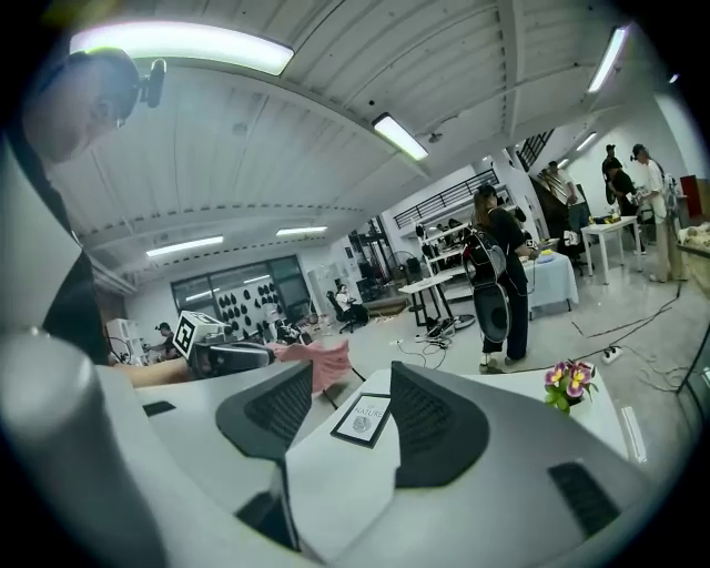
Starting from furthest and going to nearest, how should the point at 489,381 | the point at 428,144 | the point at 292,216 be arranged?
the point at 292,216
the point at 428,144
the point at 489,381

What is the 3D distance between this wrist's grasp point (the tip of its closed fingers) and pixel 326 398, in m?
2.163

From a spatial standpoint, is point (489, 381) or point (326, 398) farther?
point (326, 398)

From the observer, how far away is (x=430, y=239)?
315.0cm

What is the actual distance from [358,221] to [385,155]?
2.308 metres

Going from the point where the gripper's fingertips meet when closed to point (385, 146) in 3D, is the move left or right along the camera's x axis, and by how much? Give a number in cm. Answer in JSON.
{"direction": "right", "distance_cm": 40.4}

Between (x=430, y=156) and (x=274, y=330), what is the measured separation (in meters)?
5.173

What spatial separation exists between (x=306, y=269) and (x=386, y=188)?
3214 millimetres

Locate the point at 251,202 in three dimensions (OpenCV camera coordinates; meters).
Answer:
(-1.692, -1.283, 2.326)

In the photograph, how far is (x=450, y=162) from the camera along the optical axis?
9.550ft

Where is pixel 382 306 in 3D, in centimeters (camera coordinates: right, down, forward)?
(74.8, 71.4, 462.7)

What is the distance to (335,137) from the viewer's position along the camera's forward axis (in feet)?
5.560

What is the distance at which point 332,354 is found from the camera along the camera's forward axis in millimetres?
1669

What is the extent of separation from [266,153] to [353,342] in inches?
135.05

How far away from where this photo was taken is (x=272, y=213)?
2756 millimetres

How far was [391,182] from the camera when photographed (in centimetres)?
341.8

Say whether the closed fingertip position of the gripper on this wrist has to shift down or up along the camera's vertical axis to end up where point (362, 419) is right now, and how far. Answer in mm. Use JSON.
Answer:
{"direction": "down", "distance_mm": 390}

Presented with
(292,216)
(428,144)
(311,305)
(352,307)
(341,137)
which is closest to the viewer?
(341,137)

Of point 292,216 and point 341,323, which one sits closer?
point 292,216

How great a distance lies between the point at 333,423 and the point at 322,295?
434.5 centimetres

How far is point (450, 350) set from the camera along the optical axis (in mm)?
1834

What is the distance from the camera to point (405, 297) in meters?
4.590

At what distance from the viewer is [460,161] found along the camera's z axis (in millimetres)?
2772

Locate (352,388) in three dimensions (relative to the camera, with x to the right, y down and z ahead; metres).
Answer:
(-0.039, 1.298, 1.821)

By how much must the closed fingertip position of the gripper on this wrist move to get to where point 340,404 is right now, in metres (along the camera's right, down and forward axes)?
(-0.163, 1.302, 1.495)

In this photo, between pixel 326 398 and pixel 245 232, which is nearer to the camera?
pixel 326 398

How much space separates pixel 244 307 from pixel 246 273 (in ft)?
3.048
